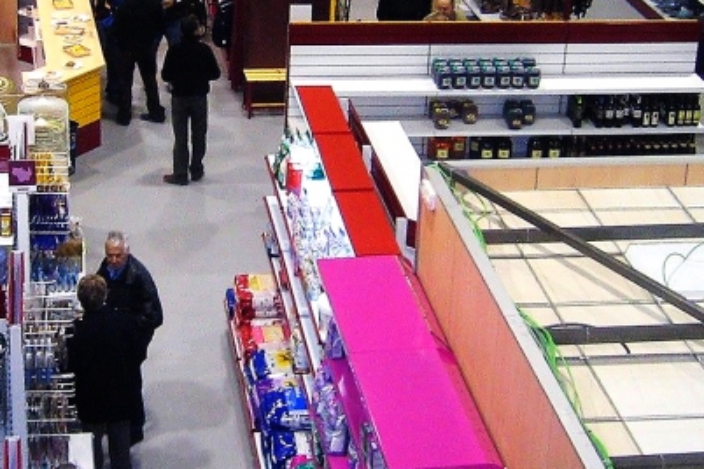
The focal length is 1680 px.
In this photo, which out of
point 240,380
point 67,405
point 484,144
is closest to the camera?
point 67,405

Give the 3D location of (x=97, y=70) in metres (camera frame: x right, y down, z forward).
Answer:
(-1.95, -1.26, 12.78)

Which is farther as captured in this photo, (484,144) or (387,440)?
(484,144)

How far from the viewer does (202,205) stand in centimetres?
1238

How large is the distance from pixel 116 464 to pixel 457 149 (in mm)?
3967

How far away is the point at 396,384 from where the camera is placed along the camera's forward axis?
6672 mm

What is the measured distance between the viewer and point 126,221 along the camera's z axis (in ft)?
39.6

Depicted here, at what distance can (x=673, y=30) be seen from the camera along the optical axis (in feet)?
39.1

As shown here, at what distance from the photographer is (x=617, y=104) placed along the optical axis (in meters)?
11.9

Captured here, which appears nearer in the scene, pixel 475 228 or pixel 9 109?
pixel 475 228

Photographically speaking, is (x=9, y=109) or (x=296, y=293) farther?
(x=9, y=109)

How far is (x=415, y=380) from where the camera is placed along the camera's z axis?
6.70 metres

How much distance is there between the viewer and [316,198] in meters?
9.34

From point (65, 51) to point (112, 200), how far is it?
1.33 metres

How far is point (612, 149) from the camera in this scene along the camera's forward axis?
12.1 m

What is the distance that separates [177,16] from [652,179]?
7437mm

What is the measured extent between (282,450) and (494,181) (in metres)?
2.22

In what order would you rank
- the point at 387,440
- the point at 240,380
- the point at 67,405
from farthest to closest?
the point at 240,380 → the point at 67,405 → the point at 387,440

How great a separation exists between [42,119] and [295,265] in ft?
8.02

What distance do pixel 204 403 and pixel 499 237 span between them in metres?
3.51

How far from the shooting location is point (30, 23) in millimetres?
13867

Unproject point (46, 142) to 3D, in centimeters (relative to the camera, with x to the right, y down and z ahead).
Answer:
(-201, -61, 1097)

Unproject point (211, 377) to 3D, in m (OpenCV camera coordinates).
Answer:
(-0.86, 0.87, 10.13)
